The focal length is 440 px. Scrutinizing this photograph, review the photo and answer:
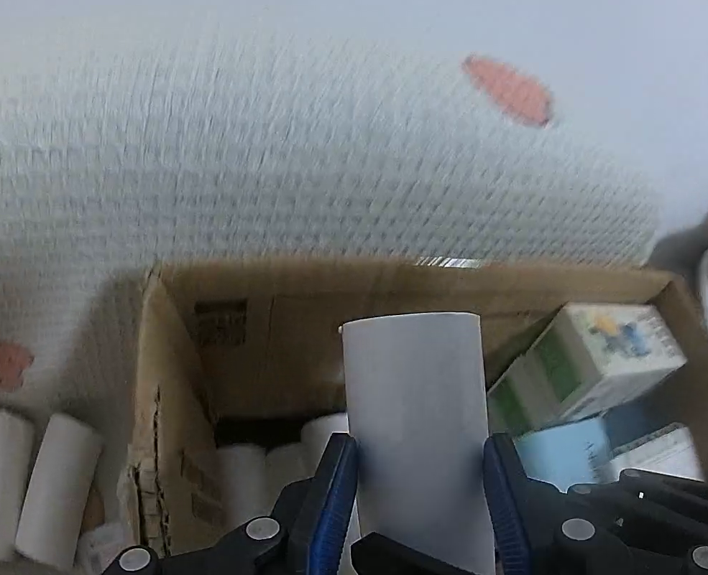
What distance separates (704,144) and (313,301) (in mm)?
496

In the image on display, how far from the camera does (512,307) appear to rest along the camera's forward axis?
217mm

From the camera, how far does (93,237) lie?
16.3 centimetres

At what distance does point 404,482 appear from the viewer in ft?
0.358

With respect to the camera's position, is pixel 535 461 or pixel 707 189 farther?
pixel 707 189

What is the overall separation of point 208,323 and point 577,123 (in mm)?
209

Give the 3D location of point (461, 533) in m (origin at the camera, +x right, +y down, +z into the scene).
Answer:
(0.028, 0.068, 0.106)

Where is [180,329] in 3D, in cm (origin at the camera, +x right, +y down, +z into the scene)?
(-6.7, 1.4, 16.0)

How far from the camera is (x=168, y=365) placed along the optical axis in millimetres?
143

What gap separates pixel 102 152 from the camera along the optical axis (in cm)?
14.2

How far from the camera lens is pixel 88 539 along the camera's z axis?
226 millimetres

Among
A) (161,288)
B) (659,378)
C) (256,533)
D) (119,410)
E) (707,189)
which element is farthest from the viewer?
(707,189)

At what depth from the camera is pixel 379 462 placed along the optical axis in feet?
0.371

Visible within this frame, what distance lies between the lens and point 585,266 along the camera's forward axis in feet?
0.700

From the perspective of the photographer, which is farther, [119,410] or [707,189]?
[707,189]

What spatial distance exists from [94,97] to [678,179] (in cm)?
57.8

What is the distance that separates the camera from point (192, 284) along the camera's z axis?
0.505ft

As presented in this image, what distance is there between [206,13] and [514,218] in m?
0.176

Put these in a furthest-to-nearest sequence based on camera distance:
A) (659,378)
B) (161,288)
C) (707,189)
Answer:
(707,189) → (659,378) → (161,288)

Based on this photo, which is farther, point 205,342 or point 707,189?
point 707,189

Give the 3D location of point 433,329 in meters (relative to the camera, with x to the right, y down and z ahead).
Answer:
(0.021, 0.011, 0.114)

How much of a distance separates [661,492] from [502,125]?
16.8 centimetres

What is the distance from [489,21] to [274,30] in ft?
0.523
